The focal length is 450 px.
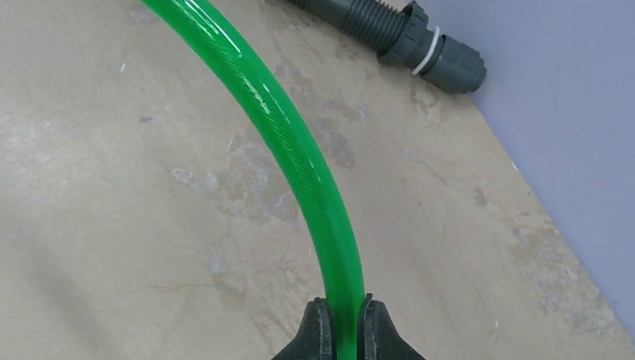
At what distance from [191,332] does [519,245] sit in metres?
0.35

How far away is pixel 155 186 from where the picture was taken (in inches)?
15.63

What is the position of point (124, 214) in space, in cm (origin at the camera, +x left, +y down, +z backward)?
(15.7, 2.9, -38.2)

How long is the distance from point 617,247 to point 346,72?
0.35 meters

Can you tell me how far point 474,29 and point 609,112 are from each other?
16.7cm

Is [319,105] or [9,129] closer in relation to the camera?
[9,129]

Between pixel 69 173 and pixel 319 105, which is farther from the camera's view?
pixel 319 105

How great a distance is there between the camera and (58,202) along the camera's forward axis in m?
0.37

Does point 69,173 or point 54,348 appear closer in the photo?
point 54,348

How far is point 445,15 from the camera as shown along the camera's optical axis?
51.7 centimetres

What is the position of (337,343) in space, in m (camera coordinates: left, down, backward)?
(-0.006, 0.049, -0.132)

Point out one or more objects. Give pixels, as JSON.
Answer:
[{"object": "green cable", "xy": [266, 99]}]

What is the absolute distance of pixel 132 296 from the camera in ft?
1.19

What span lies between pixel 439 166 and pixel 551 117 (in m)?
0.13

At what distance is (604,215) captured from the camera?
0.45 meters

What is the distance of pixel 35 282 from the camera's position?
34.9 centimetres

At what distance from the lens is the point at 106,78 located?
16.43 inches

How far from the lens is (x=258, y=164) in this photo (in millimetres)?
429
